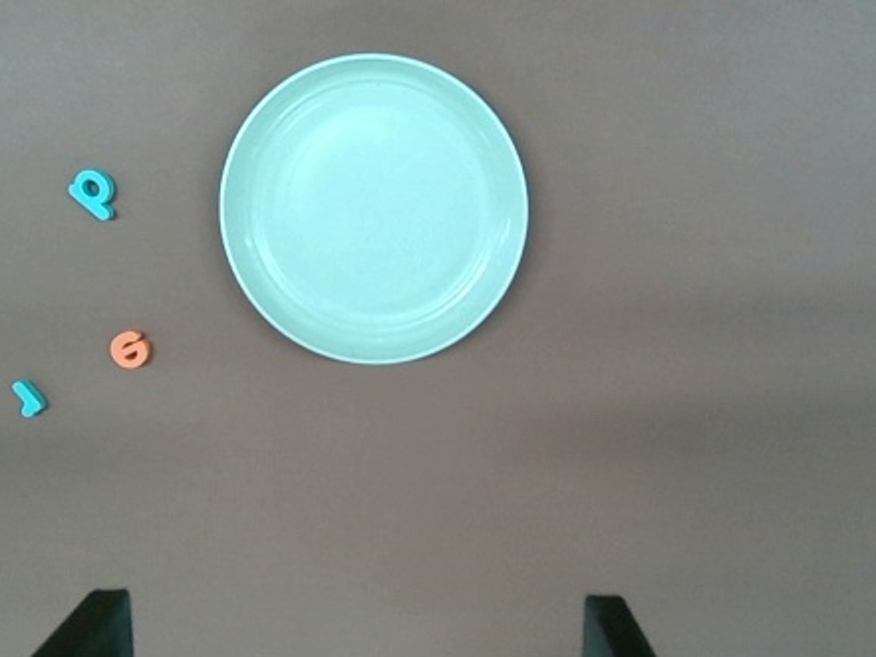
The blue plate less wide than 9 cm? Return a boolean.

false

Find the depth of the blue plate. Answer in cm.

about 51.0 cm

